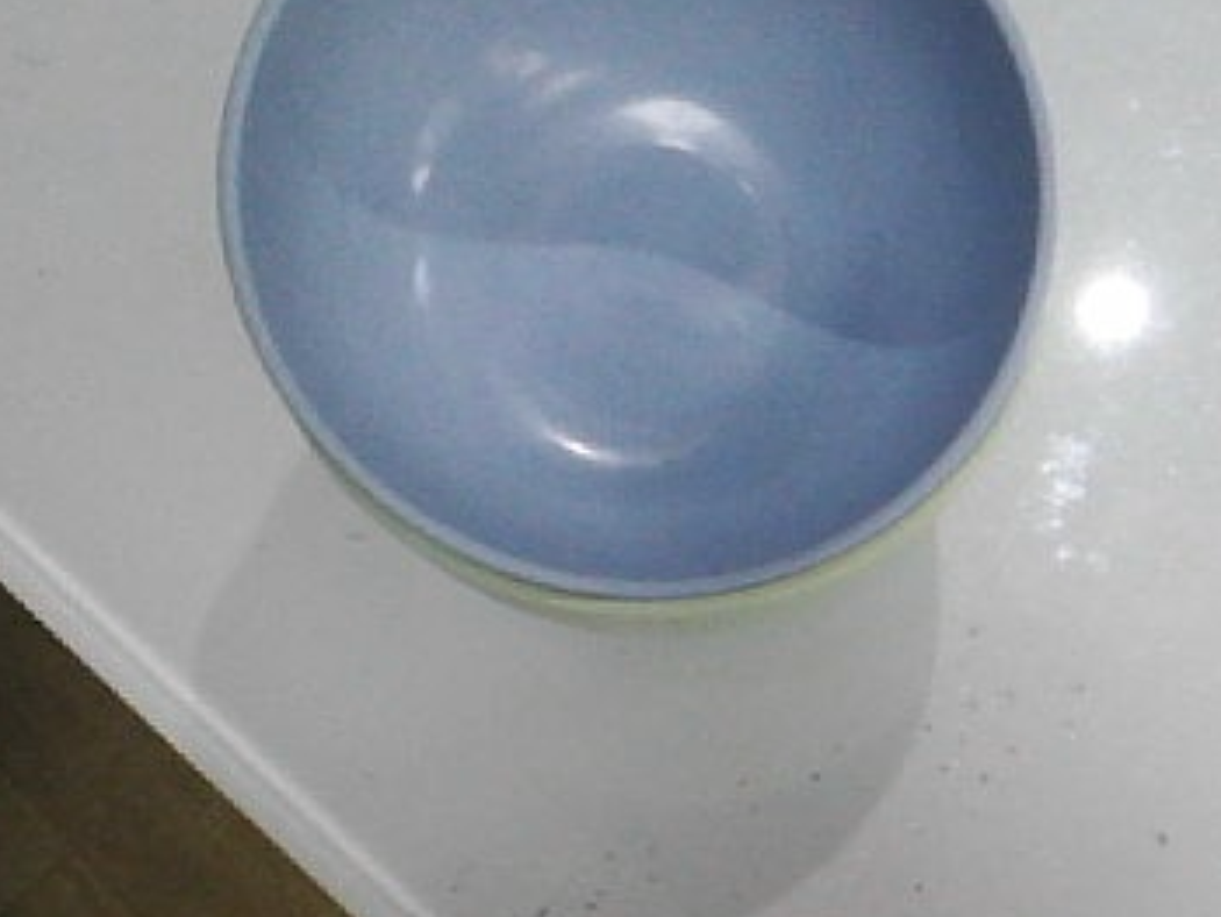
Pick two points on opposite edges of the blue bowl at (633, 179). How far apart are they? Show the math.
True size ≈ 13.3 cm
Edges: (228, 237), (1037, 237)
Apparent size = 1037 - 228 = 809 px
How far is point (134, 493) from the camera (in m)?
0.343
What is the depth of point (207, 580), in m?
0.337
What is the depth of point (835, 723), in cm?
32.8
